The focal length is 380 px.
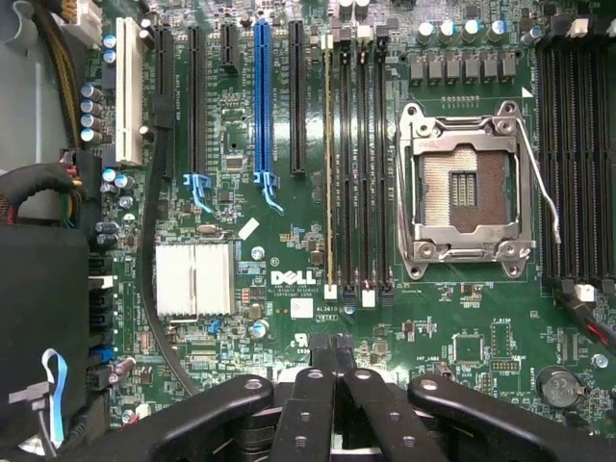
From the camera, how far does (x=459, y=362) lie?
219 millimetres

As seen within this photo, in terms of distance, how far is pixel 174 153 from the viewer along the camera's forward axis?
0.232 meters

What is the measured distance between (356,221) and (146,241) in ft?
0.412

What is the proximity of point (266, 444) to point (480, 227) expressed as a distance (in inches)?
6.72

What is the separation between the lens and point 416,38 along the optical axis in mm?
224

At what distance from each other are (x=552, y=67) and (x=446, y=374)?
0.186m

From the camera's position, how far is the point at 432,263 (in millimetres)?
221

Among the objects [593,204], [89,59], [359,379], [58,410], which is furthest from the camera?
[89,59]

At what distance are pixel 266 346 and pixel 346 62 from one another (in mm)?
175

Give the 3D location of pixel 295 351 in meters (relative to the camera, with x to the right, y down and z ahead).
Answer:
(-0.007, 0.069, 0.225)

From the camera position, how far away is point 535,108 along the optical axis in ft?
0.717

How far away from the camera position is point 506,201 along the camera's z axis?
0.216 metres

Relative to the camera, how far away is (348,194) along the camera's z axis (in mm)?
223

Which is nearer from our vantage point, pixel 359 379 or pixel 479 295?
pixel 359 379

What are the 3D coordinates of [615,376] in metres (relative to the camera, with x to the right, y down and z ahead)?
(0.176, 0.080, 0.213)

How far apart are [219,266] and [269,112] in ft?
0.308

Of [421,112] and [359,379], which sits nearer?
[359,379]

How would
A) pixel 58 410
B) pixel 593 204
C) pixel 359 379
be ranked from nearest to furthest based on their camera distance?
pixel 359 379 < pixel 58 410 < pixel 593 204

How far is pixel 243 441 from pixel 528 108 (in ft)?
0.751

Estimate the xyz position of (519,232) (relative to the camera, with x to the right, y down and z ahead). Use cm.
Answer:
(12.0, -0.2, 21.3)

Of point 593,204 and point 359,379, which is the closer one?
point 359,379

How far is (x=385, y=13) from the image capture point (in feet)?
0.740

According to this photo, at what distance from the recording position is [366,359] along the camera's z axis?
8.73 inches
